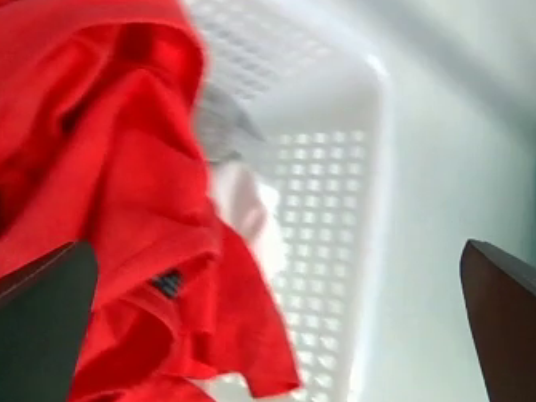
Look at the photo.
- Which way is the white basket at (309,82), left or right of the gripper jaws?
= right
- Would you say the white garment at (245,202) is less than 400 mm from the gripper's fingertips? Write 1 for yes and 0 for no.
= 1
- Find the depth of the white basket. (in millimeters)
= 411
